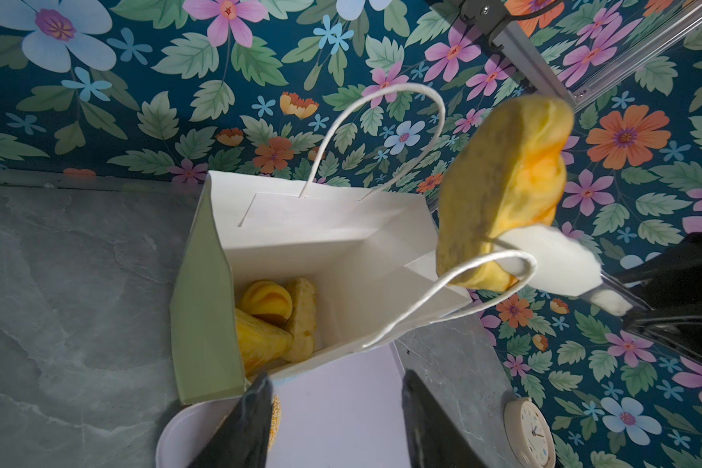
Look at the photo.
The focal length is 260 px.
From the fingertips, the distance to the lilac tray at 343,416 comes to 14.5 in.
